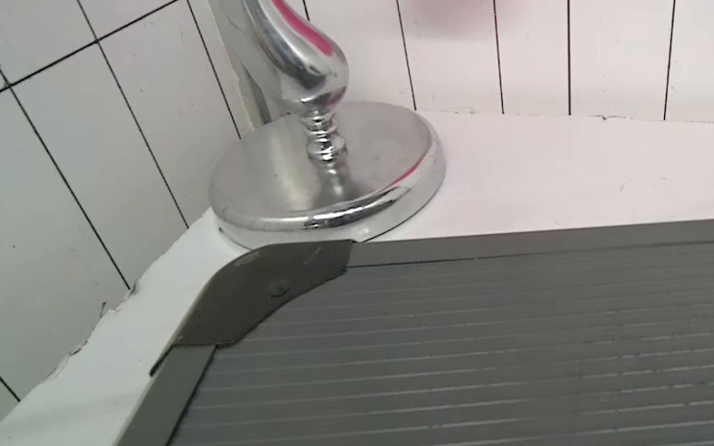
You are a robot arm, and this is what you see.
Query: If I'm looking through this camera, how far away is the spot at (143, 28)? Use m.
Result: 0.427
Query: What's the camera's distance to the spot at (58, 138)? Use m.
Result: 0.384
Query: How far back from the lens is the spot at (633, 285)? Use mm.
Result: 180
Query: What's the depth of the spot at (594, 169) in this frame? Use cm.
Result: 36.1
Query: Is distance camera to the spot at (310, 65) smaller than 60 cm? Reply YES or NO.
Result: YES
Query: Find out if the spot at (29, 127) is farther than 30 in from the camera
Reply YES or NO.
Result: NO
